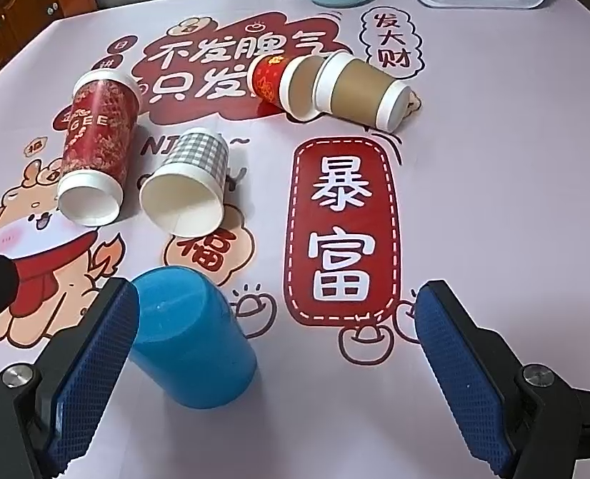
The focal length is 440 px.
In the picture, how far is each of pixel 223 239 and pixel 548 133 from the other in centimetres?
36.0

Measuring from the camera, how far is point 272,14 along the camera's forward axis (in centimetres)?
65.0

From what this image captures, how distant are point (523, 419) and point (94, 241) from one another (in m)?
0.399

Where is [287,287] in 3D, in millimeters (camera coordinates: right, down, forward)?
(-6, 38, 344)

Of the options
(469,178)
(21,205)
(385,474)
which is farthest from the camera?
(21,205)

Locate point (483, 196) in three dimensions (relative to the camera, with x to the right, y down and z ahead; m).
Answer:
(0.173, -0.035, 0.375)

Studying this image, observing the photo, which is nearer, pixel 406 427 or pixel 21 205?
pixel 406 427

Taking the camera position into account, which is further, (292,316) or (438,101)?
(438,101)

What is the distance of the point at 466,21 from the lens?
57.8cm

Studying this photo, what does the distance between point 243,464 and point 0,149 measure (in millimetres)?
532

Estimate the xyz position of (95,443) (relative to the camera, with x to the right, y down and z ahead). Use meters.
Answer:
(-0.142, 0.156, 0.274)

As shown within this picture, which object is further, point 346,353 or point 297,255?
point 297,255

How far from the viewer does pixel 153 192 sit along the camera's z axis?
1.156 ft

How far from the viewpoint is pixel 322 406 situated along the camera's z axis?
0.934ft

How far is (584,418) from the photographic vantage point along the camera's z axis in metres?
0.070

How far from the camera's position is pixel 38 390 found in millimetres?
75

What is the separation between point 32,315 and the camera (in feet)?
1.132

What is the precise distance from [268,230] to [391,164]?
0.449 feet

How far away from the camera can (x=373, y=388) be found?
0.946 feet

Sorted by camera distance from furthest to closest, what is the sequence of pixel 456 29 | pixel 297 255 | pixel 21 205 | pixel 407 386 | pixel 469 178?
1. pixel 456 29
2. pixel 21 205
3. pixel 469 178
4. pixel 297 255
5. pixel 407 386

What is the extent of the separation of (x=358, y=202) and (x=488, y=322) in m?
0.157

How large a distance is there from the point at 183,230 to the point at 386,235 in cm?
17.6

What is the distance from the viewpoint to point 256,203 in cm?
40.2
